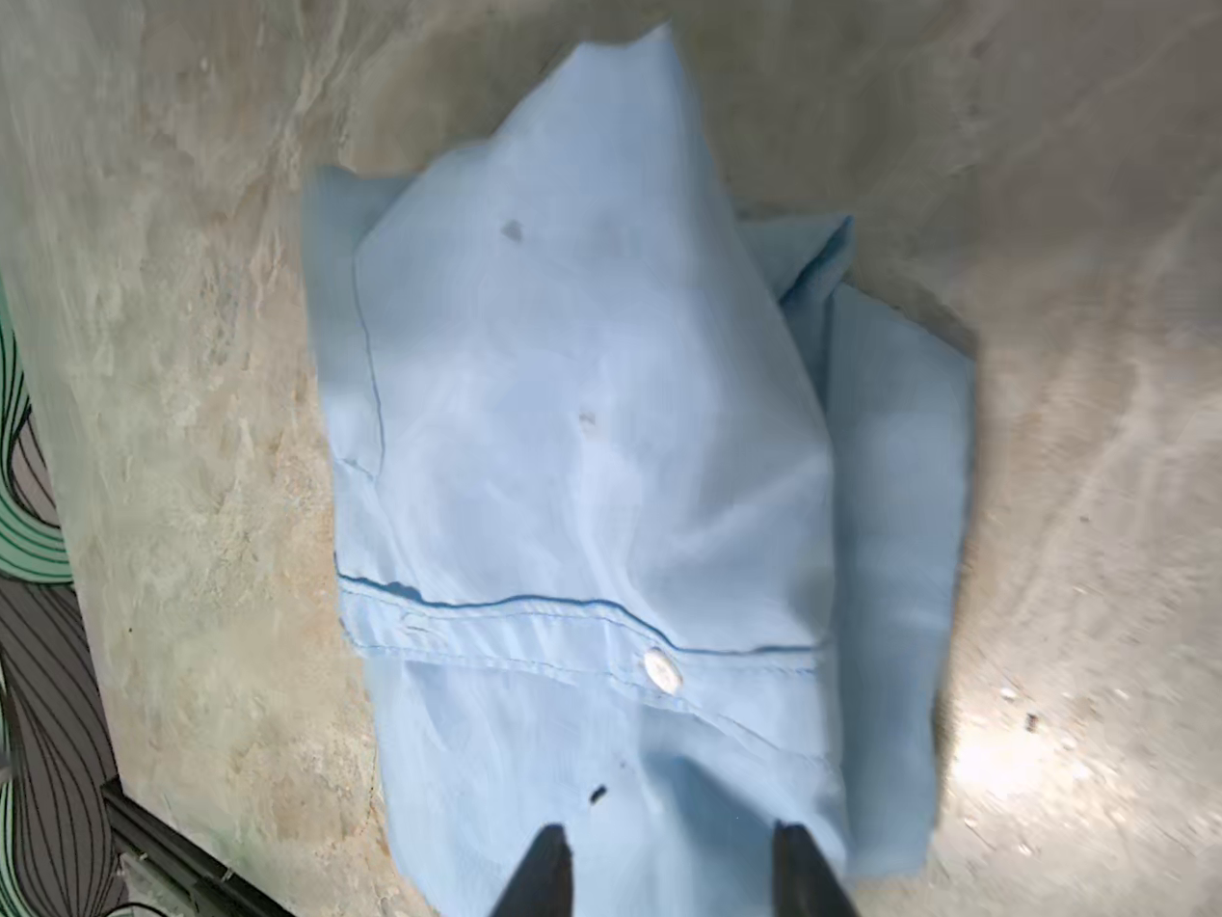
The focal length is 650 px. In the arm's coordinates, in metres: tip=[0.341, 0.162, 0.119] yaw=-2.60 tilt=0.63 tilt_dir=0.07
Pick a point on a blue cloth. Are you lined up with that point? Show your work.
Blue cloth: at (650, 442)
Where the gripper would land if lowered straight down: (806, 686)
Offset right in the picture ≈ -0.027 m
Offset up in the picture ≈ 0.051 m
Picture right, in the arm's axes = (cos(yaw), sin(yaw)) = (cos(-2.60), sin(-2.60)) = (-0.857, -0.516)
Picture up, in the arm's axes = (-sin(yaw), cos(yaw)) = (0.516, -0.857)
Move = offset right × picture right + offset up × picture up = -0.027 × (-0.857, -0.516) + 0.051 × (0.516, -0.857) = (0.049, -0.030) m
New position = tip + move = (0.341, 0.162) + (0.049, -0.030) = (0.390, 0.132) m
Distance to move = √(0.049² + (-0.030)²) = 0.057 m
Lined up (within 0.02 m)? 0.057 ≥ 0.02, so no
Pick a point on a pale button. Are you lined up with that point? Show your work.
Pale button: at (656, 662)
Where the gripper would land if lowered straight down: (806, 686)
Offset right in the picture ≈ -0.037 m
Offset up in the picture ≈ -0.003 m
Picture right, in the arm's axes = (cos(yaw), sin(yaw)) = (cos(-2.60), sin(-2.60)) = (-0.857, -0.516)
Picture up, in the arm's axes = (-sin(yaw), cos(yaw)) = (0.516, -0.857)
Move = offset right × picture right + offset up × picture up = -0.037 × (-0.857, -0.516) + (-0.003) × (0.516, -0.857) = (0.030, 0.022) m
New position = tip + move = (0.341, 0.162) + (0.030, 0.022) = (0.371, 0.184) m
Distance to move = √(0.030² + 0.022²) = 0.037 m
Lined up (within 0.02 m)? 0.037 ≥ 0.02, so no
